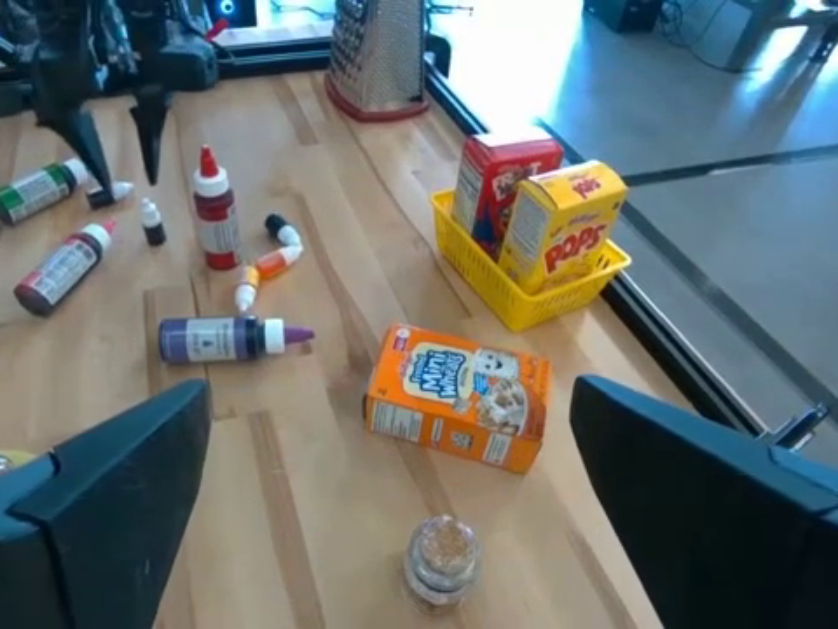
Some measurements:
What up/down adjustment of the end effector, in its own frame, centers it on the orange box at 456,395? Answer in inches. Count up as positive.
-5.4

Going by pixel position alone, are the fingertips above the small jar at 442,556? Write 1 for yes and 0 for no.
1

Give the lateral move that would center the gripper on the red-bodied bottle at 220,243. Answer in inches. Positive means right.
-5.0

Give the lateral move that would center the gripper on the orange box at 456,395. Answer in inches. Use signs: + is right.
+2.4

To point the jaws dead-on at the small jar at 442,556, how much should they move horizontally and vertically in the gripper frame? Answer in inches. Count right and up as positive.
(+1.5, -6.9)

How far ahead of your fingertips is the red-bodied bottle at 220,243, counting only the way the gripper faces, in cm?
40.1

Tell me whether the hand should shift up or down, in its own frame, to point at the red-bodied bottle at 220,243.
down

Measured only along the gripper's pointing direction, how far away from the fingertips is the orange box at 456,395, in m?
0.249

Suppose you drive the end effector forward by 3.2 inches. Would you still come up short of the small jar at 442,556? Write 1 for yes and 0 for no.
1

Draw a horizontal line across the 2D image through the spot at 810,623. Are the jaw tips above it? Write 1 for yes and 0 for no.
1

